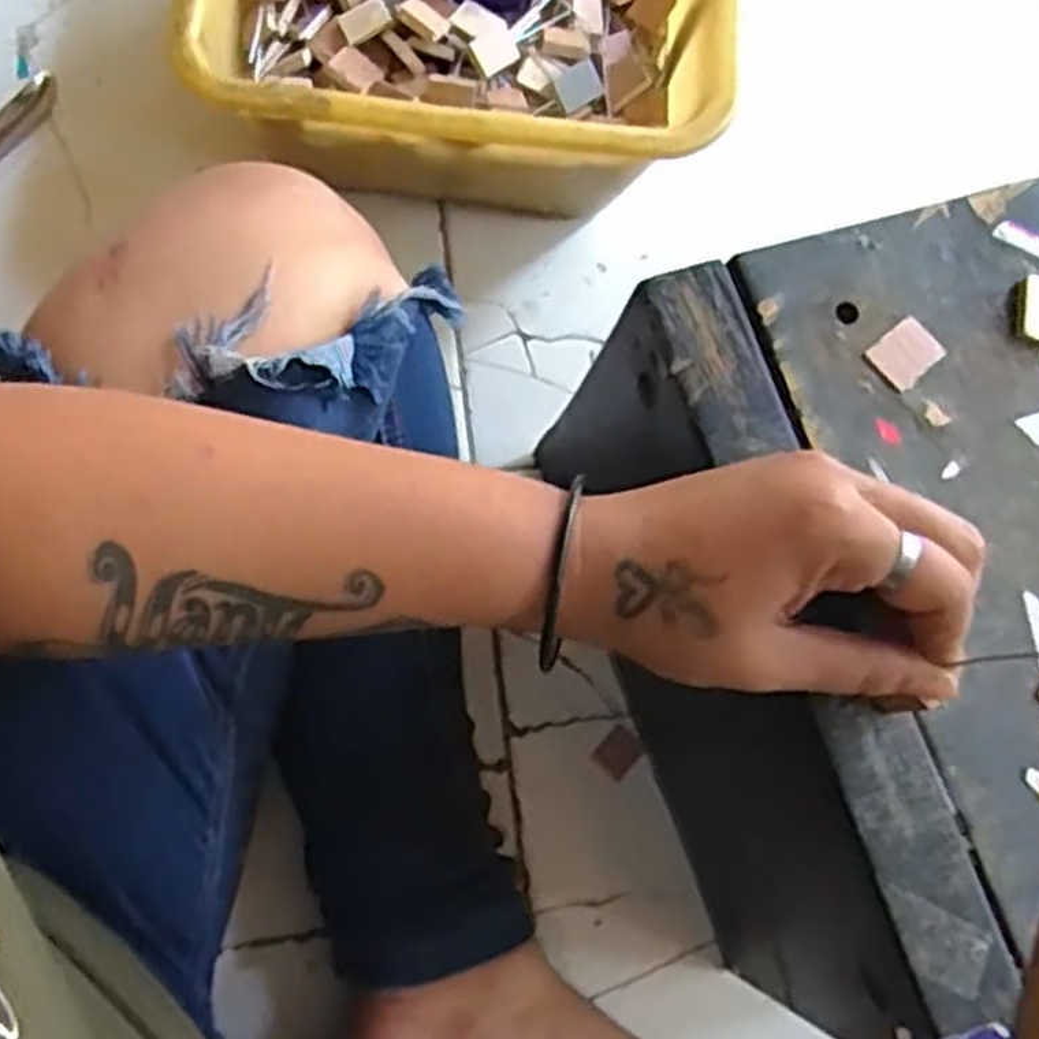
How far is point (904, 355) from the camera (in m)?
0.348
